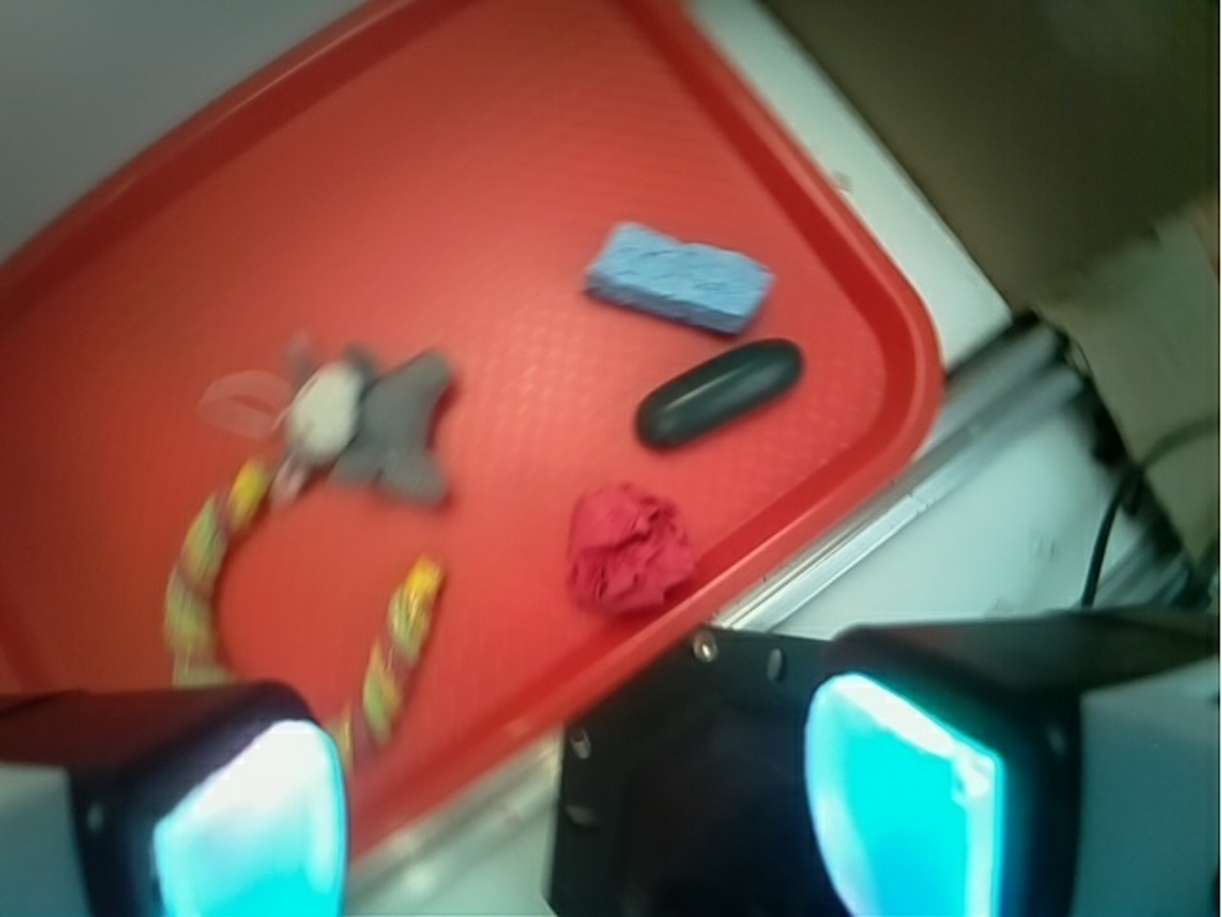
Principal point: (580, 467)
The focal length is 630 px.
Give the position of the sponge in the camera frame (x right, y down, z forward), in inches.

(1.9, -3.0, 10.3)

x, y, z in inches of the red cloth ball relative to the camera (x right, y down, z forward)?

(0.7, 1.2, 9.1)

